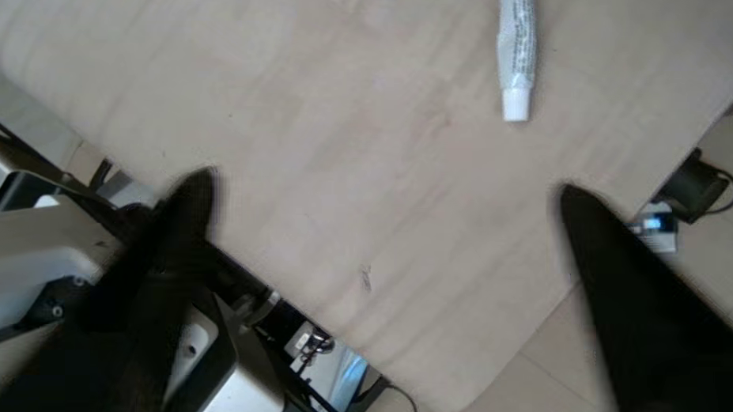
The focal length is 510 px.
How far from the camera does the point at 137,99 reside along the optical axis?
238mm

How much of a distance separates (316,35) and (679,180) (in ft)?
0.554

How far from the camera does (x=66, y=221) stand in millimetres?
415

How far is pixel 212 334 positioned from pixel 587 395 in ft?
2.655

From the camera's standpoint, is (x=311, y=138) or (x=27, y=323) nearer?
(x=311, y=138)

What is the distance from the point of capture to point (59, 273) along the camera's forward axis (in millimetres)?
397

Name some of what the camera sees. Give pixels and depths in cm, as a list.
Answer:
- tube (517, 30): 20.0 cm

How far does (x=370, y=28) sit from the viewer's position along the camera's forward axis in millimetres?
215

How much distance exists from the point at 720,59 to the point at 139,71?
24.3 cm

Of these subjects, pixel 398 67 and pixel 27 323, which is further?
pixel 27 323

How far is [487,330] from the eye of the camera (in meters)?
0.219

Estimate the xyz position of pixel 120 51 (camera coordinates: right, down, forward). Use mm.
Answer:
(-117, -74, 237)

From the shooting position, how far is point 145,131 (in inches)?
9.44

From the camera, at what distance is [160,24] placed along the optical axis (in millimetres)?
231

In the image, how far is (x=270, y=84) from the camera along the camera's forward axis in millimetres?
225

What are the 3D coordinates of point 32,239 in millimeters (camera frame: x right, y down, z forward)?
(-248, 24, 367)

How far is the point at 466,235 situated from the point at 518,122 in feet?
0.165
